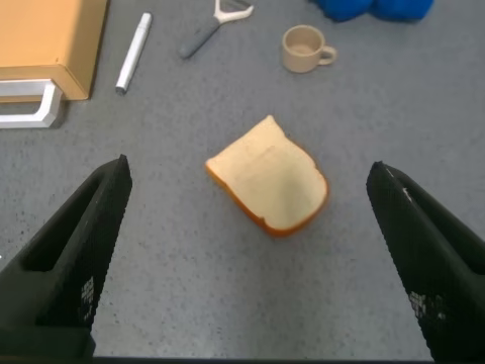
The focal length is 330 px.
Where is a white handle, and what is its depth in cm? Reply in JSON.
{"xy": [18, 87], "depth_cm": 43.6}
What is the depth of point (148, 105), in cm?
46.6
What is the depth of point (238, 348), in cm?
34.5
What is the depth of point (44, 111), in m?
0.422
